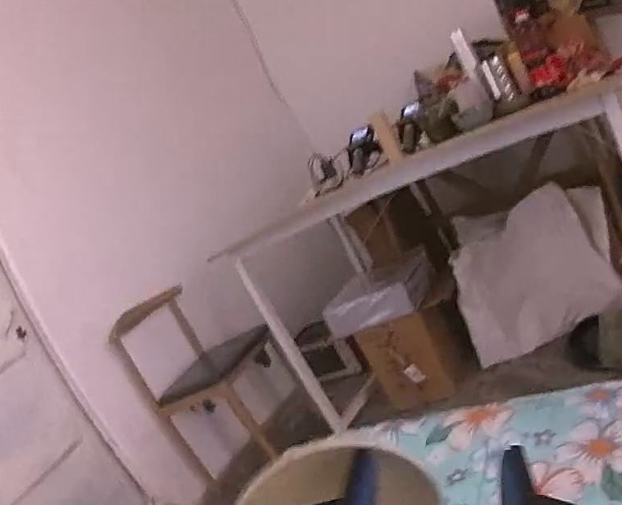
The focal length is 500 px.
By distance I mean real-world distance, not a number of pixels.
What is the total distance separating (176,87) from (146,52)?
0.814ft

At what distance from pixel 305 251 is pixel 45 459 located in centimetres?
156.0

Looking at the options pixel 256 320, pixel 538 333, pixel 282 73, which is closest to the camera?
pixel 538 333

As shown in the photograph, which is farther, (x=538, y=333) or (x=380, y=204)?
(x=380, y=204)

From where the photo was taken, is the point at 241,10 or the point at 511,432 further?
the point at 241,10

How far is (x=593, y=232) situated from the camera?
4.568ft

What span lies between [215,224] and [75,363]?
870 millimetres

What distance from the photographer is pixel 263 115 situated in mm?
2638

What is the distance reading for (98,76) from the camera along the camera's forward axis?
6.622ft

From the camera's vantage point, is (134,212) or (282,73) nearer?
(134,212)

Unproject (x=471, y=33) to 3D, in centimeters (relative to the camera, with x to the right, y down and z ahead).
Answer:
(64.3, -99.7, 200.0)

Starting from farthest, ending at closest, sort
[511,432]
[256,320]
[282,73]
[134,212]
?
1. [282,73]
2. [256,320]
3. [134,212]
4. [511,432]

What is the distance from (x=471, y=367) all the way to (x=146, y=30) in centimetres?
215.7

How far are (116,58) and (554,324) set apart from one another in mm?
2152

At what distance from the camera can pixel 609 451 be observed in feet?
0.856

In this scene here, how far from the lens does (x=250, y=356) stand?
5.251ft

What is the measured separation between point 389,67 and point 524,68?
3.594ft

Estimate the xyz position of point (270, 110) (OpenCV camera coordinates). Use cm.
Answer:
(-24.9, -77.9, 268.5)

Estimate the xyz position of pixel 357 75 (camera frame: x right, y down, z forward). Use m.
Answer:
(0.191, -0.894, 2.414)

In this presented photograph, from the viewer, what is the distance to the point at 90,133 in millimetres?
1938

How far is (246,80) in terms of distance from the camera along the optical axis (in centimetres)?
262.3

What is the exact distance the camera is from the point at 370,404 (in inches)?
66.62

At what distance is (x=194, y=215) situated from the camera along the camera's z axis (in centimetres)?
217.7
